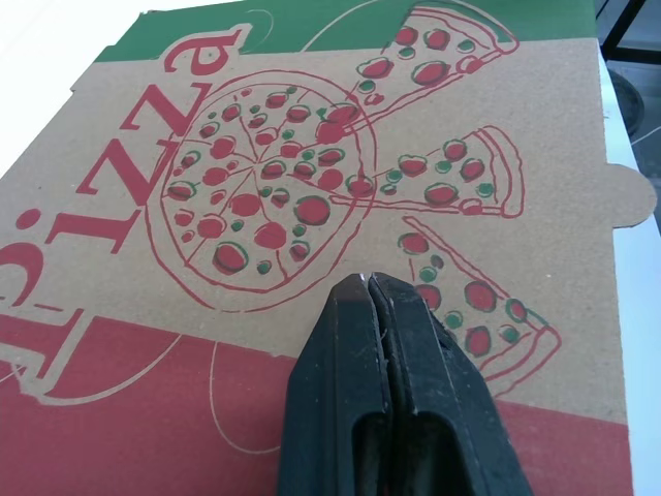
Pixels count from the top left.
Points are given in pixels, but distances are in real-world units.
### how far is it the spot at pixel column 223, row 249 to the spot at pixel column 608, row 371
I get 3.9 in.

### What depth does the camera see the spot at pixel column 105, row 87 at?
7.6 in, roughly.

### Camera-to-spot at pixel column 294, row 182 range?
5.1 in.

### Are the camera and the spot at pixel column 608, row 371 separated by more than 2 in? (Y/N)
Y

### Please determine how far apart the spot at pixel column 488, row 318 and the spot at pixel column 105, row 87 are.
It's about 7.8 in.

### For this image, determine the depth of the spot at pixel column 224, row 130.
Estimated at 6.0 in.

